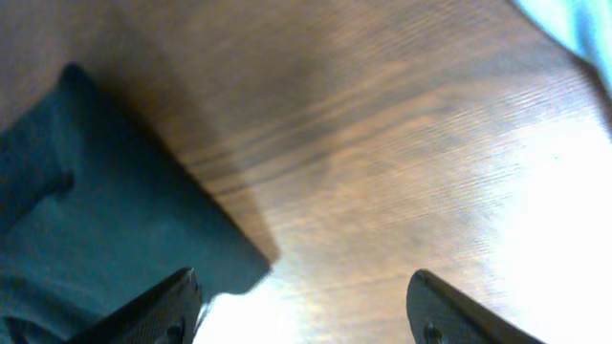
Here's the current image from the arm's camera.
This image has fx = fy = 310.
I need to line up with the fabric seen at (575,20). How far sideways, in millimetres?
Right by 90 mm.

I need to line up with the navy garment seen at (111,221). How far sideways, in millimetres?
Left by 110 mm.

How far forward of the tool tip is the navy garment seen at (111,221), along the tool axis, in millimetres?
75 mm.

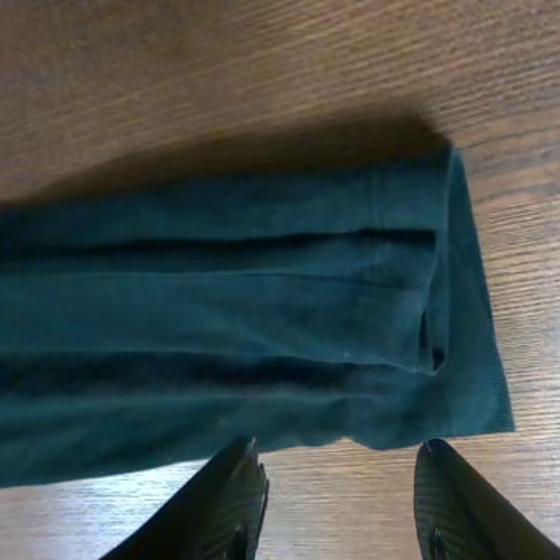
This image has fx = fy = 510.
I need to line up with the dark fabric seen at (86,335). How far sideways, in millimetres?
Left by 106 mm.

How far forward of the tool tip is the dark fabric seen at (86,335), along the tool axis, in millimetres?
110 mm.

